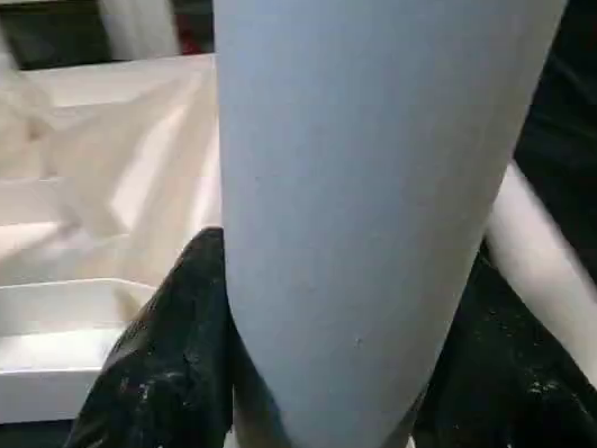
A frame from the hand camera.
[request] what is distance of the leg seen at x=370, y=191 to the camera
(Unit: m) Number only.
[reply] 0.051
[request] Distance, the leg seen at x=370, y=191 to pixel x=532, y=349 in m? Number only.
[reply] 0.034
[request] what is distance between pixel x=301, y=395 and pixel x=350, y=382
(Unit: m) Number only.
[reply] 0.008
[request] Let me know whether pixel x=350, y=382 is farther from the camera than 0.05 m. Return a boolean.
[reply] True
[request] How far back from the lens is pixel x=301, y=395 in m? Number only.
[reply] 0.070
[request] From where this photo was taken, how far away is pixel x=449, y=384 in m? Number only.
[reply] 0.073
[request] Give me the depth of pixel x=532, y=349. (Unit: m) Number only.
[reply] 0.062
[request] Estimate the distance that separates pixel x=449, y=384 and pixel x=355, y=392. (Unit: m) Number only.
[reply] 0.016
